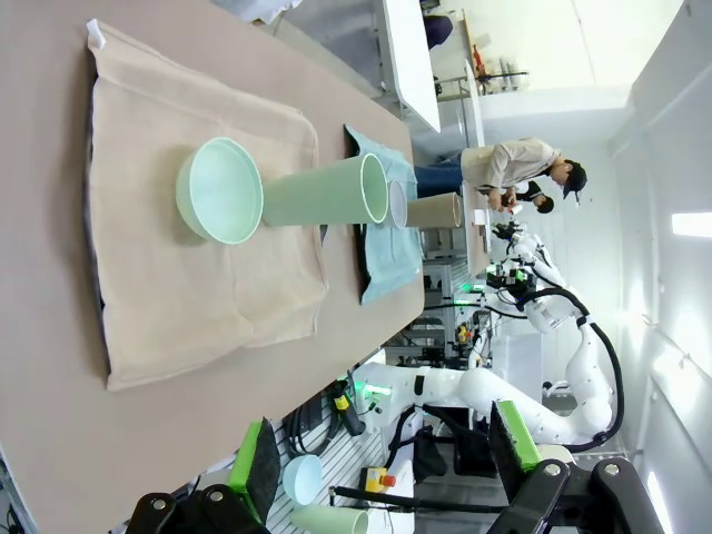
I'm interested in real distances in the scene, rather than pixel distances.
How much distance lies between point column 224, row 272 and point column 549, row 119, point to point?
438.4 cm.
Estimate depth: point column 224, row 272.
48.6 cm.
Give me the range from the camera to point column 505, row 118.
393.0 cm.
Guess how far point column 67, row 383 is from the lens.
30.0 cm.
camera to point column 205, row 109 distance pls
46.3 cm.
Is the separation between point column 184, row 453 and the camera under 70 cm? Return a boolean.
True
